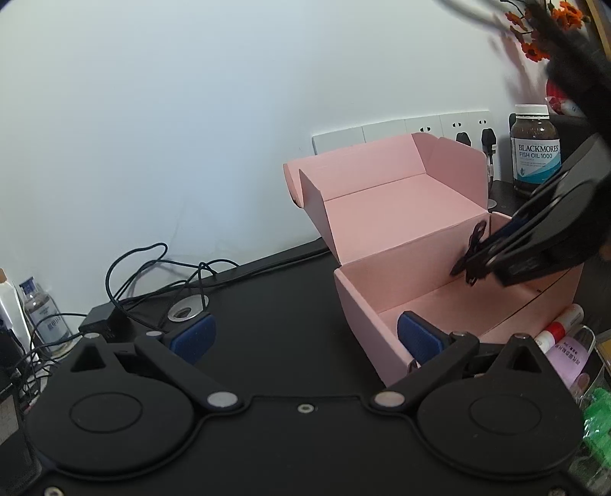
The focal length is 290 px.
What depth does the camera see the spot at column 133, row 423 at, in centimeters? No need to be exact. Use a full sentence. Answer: Seen from the camera, the spot at column 133, row 423 lies at a depth of 4 cm.
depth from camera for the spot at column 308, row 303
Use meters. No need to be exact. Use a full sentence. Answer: From the lens, the spot at column 308, row 303 is about 0.30 m away.
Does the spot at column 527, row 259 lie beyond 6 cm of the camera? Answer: yes
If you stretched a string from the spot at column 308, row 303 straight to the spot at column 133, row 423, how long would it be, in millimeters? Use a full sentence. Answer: Measured point to point, the spot at column 308, row 303 and the spot at column 133, row 423 are 255 mm apart.
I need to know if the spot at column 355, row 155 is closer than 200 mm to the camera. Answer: no
